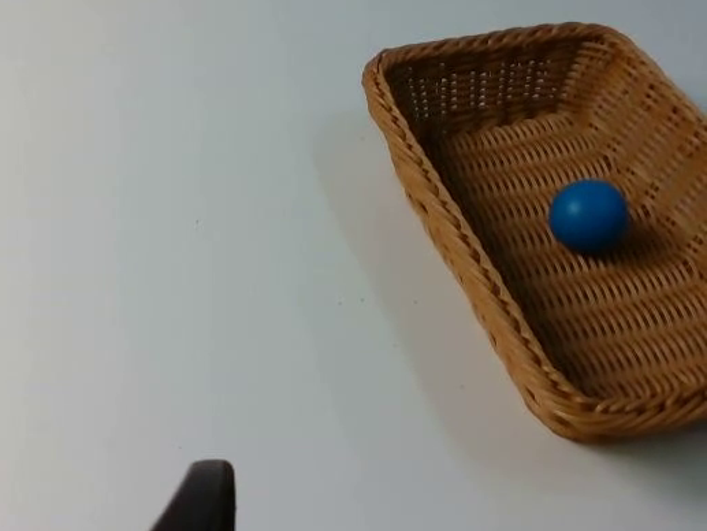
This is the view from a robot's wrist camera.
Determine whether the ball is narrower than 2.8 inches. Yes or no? Yes.
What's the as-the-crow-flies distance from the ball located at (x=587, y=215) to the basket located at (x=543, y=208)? Approximately 2.0 inches.
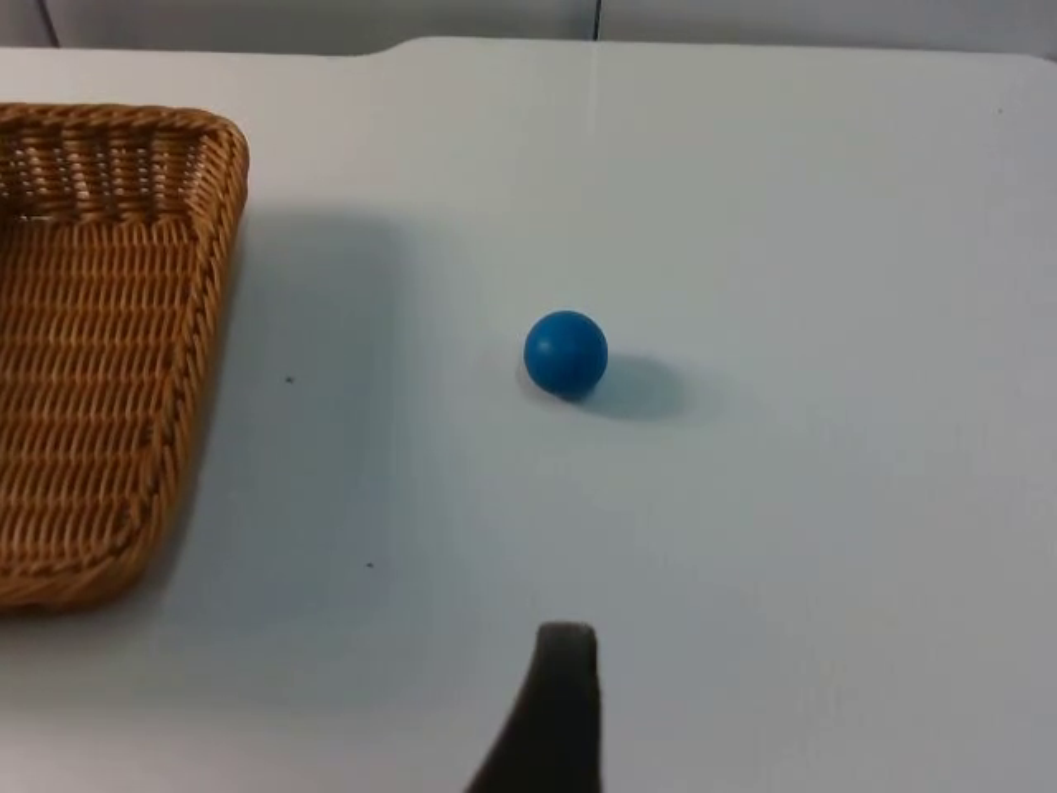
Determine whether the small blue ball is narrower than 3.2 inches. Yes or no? Yes.
